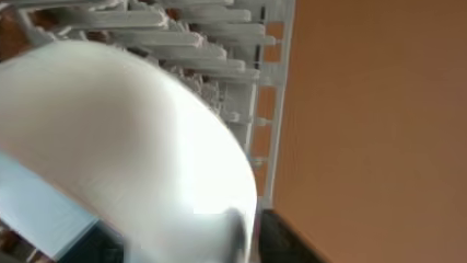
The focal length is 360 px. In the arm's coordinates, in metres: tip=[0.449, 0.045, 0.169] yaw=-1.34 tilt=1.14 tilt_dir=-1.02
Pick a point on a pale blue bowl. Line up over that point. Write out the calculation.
Pale blue bowl: at (95, 128)
Spot straight below the gripper: (189, 224)
Error right in the image ≈ -0.014 m
Error up in the image ≈ 0.027 m
Image right, in the arm's axes = (cos(yaw), sin(yaw)) = (cos(-1.34), sin(-1.34)) = (0.229, -0.973)
Image up, in the arm's axes = (-sin(yaw), cos(yaw)) = (0.973, 0.229)
Move = error right × image right + error up × image up = -0.014 × (0.229, -0.973) + 0.027 × (0.973, 0.229) = (0.023, 0.020) m
Target = tip + move = (0.449, 0.045) + (0.023, 0.020) = (0.472, 0.065) m
Length of the move = √(0.023² + 0.020²) = 0.030 m
Lined up before the move (within 0.02 m)? 0.030 ≥ 0.02, so no
